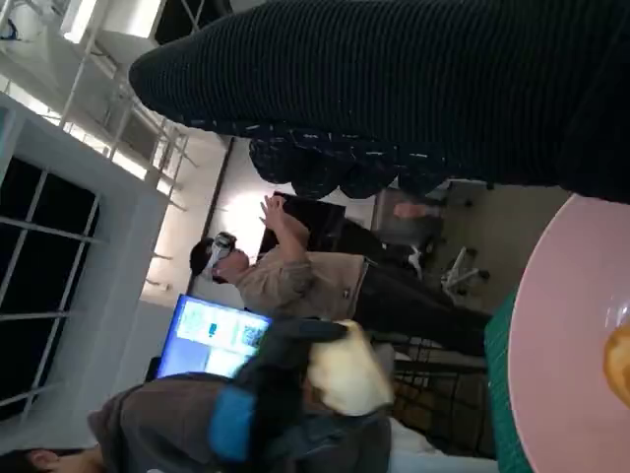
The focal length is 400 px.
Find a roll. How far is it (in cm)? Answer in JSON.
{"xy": [341, 380], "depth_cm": 26.4}
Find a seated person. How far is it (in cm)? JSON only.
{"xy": [294, 281], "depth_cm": 126.4}
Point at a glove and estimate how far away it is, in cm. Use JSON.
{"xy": [413, 88], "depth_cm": 6.9}
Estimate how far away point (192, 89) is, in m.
0.082
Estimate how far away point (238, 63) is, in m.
0.078
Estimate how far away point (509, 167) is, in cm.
6.6
